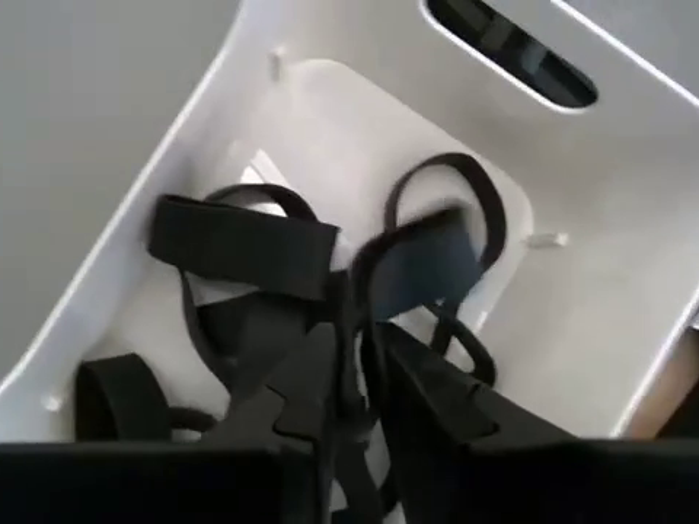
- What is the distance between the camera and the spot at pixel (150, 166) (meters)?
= 0.124
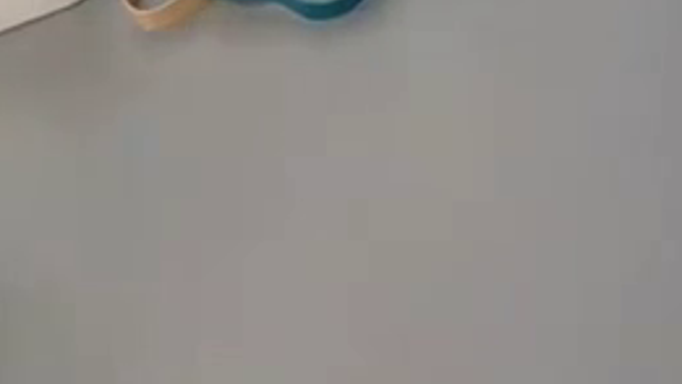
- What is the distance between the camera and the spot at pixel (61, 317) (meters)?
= 0.432
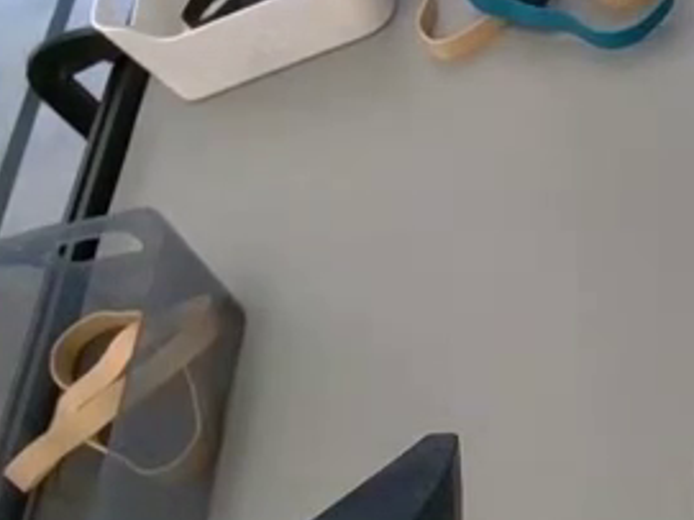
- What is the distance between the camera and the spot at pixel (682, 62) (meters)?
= 0.451
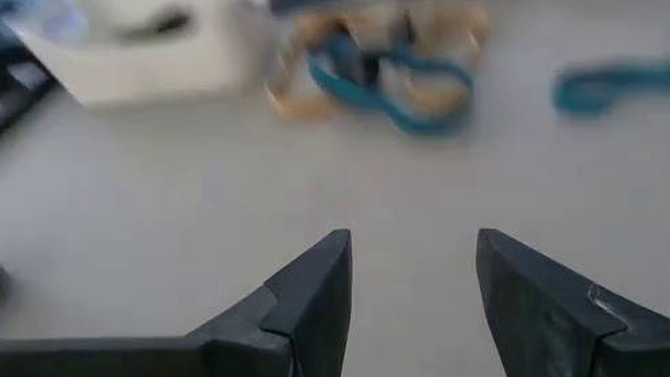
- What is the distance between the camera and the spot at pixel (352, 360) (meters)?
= 0.198
